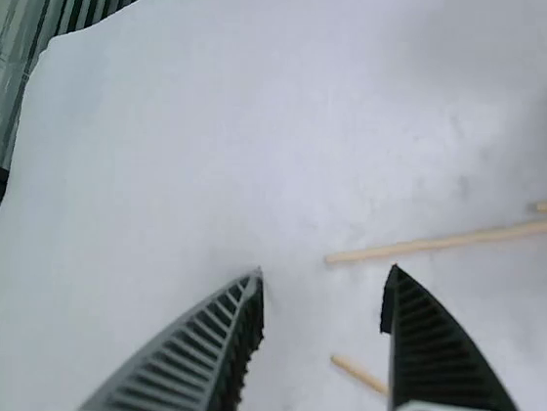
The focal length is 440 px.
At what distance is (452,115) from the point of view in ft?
0.83

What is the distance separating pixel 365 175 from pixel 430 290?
0.08m

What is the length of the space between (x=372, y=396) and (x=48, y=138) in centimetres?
42.2

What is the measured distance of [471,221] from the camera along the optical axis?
0.23 meters

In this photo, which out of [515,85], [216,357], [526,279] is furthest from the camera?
[515,85]

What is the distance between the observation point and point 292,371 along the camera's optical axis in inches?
9.96

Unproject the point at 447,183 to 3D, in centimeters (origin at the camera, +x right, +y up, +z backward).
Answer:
(9.7, 1.2, -24.2)

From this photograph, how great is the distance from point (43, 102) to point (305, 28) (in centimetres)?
33.6

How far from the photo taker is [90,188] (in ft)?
1.35

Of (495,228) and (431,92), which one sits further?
(431,92)

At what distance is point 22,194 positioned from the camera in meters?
0.47

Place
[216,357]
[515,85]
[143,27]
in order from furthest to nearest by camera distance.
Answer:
[143,27] > [515,85] > [216,357]

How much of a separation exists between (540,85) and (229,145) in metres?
0.21

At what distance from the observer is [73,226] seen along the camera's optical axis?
0.41 metres

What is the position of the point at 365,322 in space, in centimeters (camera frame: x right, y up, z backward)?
(5.0, -6.4, -24.0)

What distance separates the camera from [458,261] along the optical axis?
0.23 m

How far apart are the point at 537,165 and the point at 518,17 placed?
0.316 ft

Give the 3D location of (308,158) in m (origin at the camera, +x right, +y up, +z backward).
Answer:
(0.023, 0.032, -0.296)

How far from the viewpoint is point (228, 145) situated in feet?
1.11

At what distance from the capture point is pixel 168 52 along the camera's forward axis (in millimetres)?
422

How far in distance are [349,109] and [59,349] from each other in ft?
0.96

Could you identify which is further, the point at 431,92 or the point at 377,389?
the point at 431,92

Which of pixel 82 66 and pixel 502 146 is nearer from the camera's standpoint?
pixel 502 146
